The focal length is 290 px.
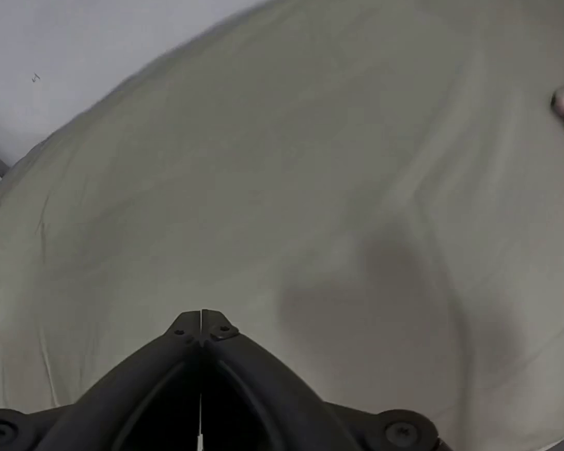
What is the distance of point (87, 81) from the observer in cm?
93.6

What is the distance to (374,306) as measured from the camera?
19.8 centimetres

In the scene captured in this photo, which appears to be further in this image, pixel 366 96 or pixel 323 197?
pixel 366 96

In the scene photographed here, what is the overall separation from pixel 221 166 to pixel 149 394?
300 mm

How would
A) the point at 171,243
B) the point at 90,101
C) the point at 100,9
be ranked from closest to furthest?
1. the point at 171,243
2. the point at 100,9
3. the point at 90,101

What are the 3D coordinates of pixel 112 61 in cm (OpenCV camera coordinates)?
(-64.9, -66.2, 90.5)

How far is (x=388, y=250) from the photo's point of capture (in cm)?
21.5

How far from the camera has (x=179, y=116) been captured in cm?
46.2

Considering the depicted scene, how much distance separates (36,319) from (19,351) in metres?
0.055

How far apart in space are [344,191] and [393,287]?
9.5 centimetres

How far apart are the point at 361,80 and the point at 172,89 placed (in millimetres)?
441

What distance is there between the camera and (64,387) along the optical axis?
21.7cm

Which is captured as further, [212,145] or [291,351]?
[212,145]

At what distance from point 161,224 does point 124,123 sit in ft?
1.361

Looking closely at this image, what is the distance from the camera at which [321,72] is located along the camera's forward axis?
36.6 centimetres

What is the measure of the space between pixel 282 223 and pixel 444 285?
14.2 cm

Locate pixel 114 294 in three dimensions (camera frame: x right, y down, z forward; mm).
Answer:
(-176, 80, 276)

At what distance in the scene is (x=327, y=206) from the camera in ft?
0.835

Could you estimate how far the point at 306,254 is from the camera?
9.33 inches

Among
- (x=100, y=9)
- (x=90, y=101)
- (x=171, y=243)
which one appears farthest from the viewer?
(x=90, y=101)

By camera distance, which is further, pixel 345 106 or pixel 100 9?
pixel 100 9

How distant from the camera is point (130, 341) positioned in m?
0.235

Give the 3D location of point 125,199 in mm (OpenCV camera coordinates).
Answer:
(-220, -34, 373)
